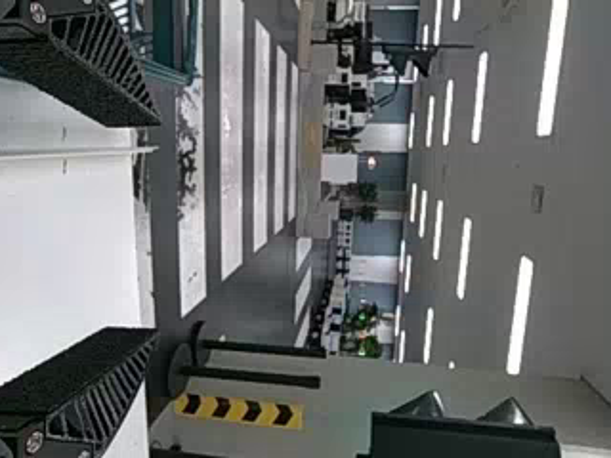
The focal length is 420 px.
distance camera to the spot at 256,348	282.7 cm
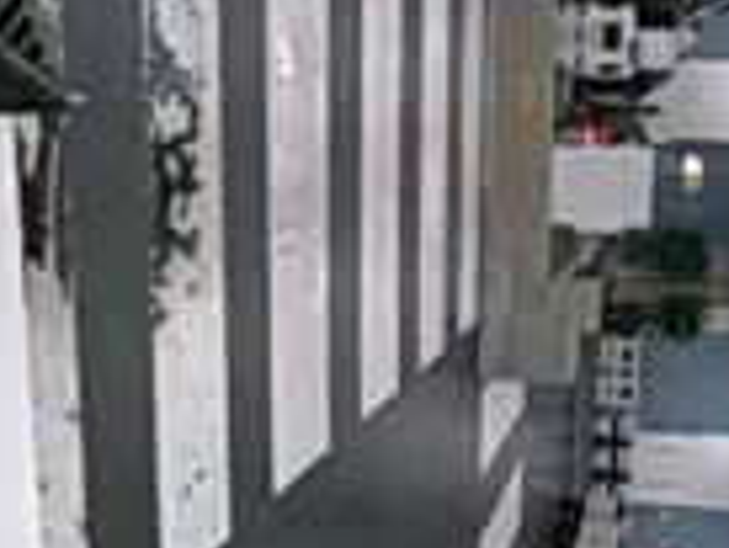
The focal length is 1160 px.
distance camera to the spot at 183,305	269.4 cm
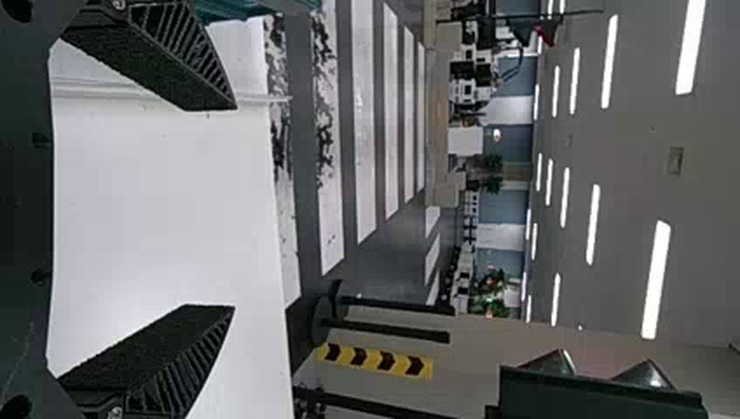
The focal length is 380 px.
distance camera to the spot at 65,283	32.2 cm
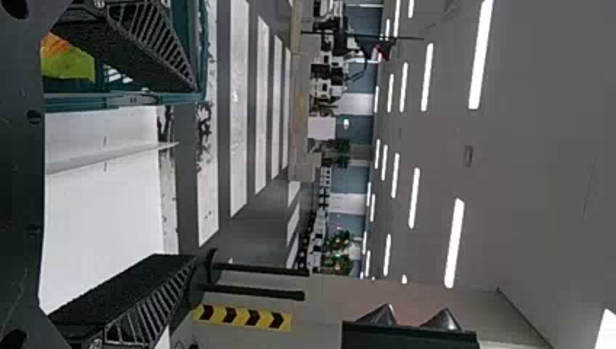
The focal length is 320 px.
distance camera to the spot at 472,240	362.6 cm
